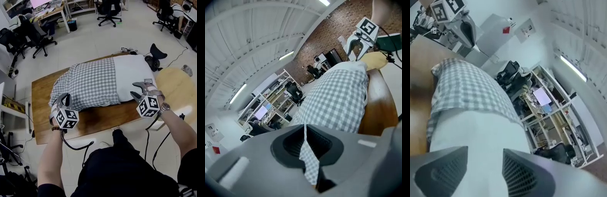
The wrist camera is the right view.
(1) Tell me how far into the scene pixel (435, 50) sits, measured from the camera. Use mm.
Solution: 420 millimetres
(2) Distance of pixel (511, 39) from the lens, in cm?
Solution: 208.3 centimetres
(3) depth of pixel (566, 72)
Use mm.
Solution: 3221 millimetres
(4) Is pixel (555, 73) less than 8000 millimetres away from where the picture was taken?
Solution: yes
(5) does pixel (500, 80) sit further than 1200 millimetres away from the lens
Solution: yes
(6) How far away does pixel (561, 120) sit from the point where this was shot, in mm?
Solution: 2466 millimetres
